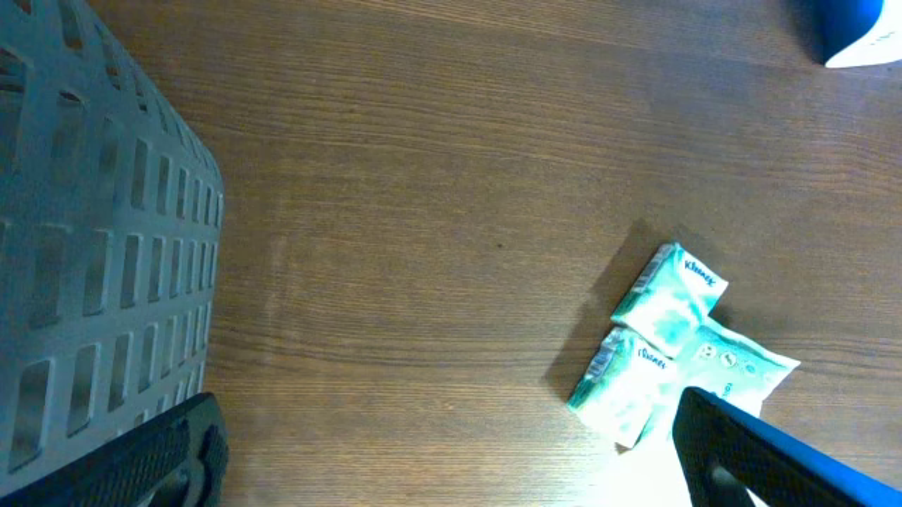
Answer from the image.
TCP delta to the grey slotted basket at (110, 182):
Left 111 mm / up 28 mm / forward 72 mm
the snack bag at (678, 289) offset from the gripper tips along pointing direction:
227 mm
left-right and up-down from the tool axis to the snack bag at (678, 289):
Right 171 mm / down 103 mm
